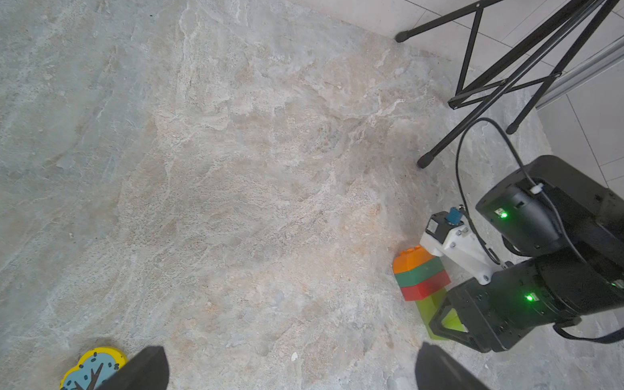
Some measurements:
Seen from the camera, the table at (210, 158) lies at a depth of 34.1 cm.
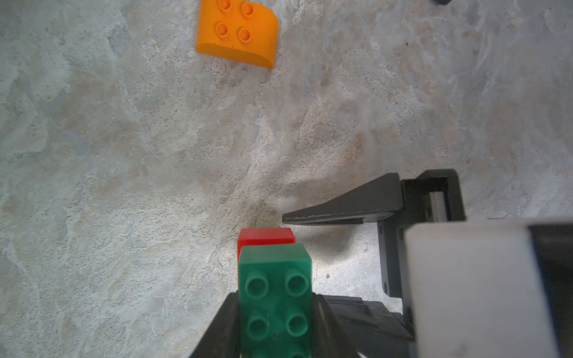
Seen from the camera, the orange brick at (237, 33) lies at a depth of 14.3 cm.
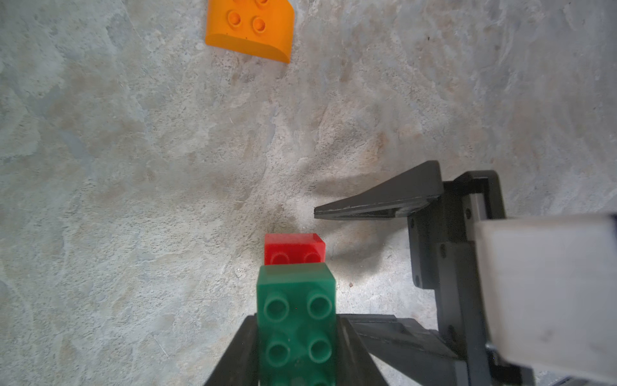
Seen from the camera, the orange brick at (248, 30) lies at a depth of 14.3 cm.
